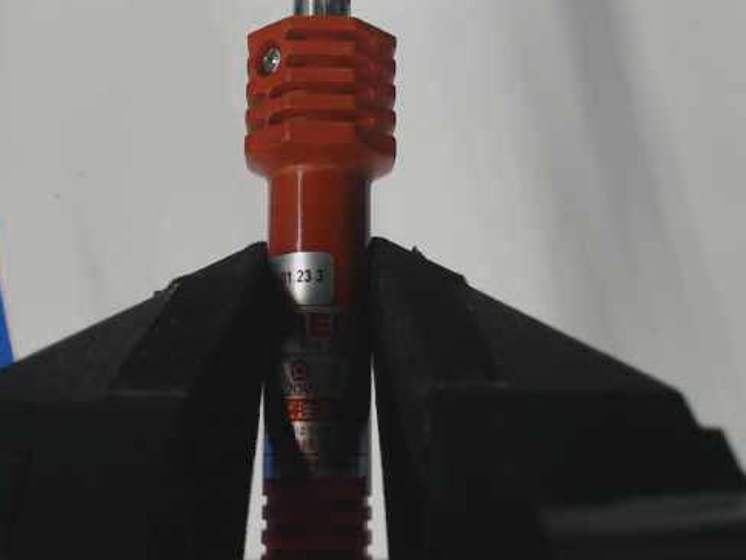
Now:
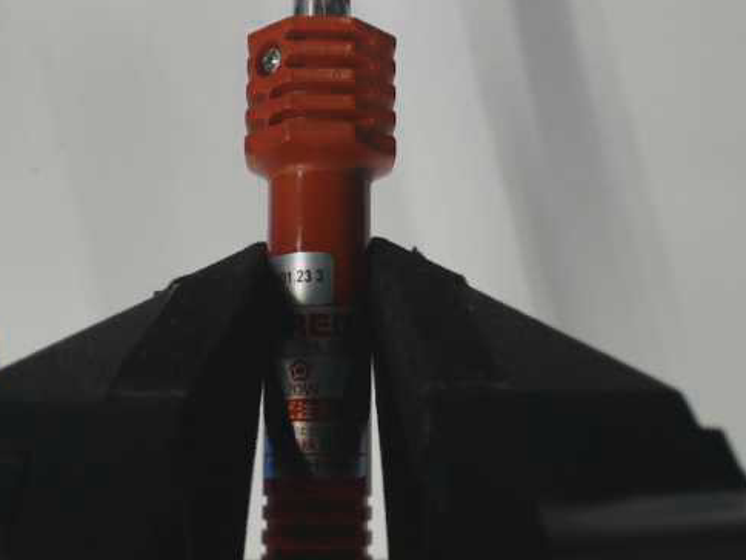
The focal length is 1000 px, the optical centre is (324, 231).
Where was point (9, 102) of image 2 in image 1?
[34, 128]
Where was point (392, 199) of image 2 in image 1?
[385, 219]
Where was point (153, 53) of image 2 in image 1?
[166, 84]
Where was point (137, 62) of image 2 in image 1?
[152, 93]
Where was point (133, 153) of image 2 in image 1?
[146, 175]
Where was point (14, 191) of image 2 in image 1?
[36, 210]
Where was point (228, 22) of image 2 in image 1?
[236, 57]
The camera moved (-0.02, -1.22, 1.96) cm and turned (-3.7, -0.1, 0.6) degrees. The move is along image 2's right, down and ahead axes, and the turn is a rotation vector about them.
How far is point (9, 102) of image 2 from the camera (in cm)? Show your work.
In image 1: (34, 128)
Lens distortion: small
Without the rotation = (34, 128) rotated by (3.7, 0.1, -0.6) degrees = (32, 65)
Disparity in y = 65 - 102 = -37 px
Pixels from centre = 65 - 231 = -166 px
Depth = (focal length * move down - pixels from centre * move ahead) / disparity = (1000 * (-1.22) - (-166) * 1.96) / (-37) = (-1220 - (-325.36)) / (-37) = -894.64 / (-37) = 24.2 cm
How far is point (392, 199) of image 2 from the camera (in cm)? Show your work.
In image 1: (385, 219)
Lens distortion: small
Without the rotation = (385, 219) rotated by (3.7, 0.1, -0.6) degrees = (386, 154)
Disparity in y = 154 - 199 = -45 px
Pixels from centre = 154 - 231 = -77 px
Depth = (focal length * move down - pixels from centre * move ahead) / disparity = (1000 * (-1.22) - (-77) * 1.96) / (-45) = (-1220 - (-150.92)) / (-45) = -1069.08 / (-45) = 23.8 cm
